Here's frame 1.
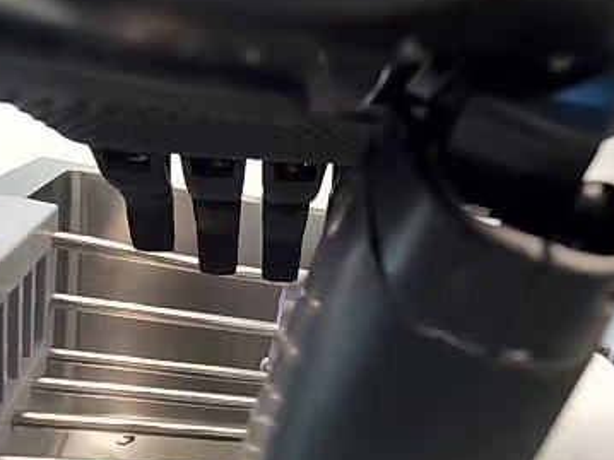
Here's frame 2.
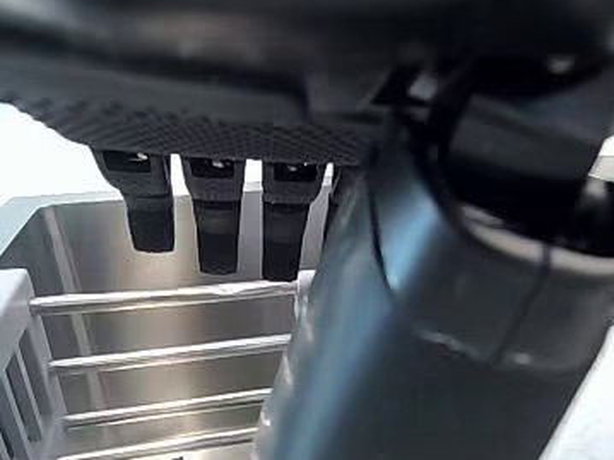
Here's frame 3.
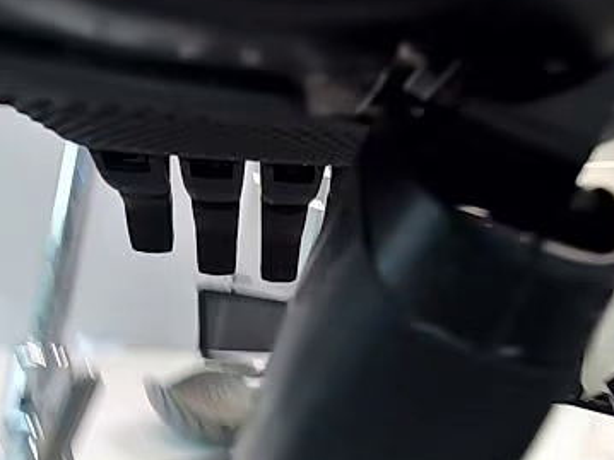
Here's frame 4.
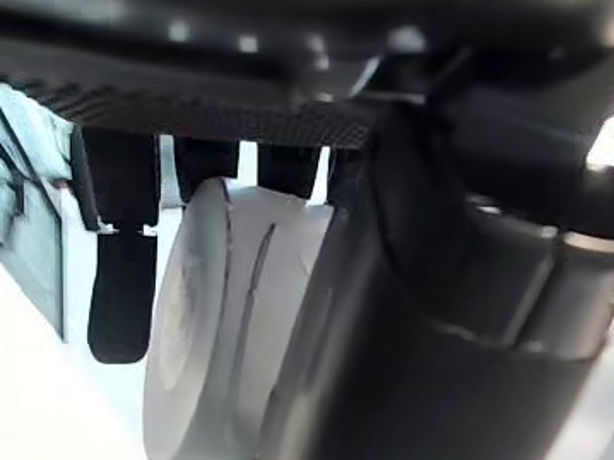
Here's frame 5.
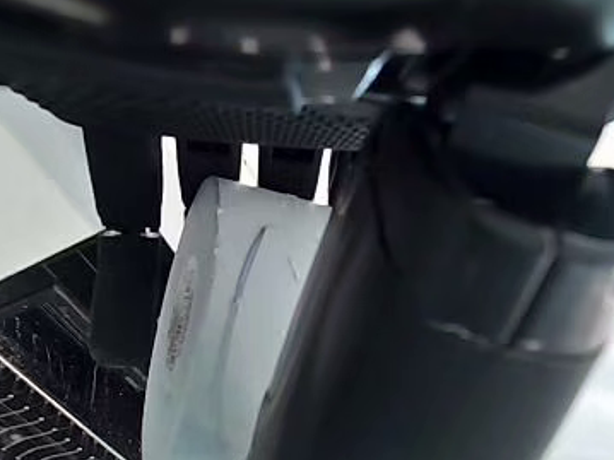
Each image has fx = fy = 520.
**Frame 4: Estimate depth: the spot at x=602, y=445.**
That's 13 centimetres.

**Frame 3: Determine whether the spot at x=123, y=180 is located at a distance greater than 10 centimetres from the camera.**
Yes.

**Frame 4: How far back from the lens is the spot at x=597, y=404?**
Around 12 centimetres.

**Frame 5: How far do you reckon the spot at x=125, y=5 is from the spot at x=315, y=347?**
Looks like 4 centimetres.

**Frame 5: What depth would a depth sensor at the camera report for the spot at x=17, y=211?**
Close to 38 centimetres.

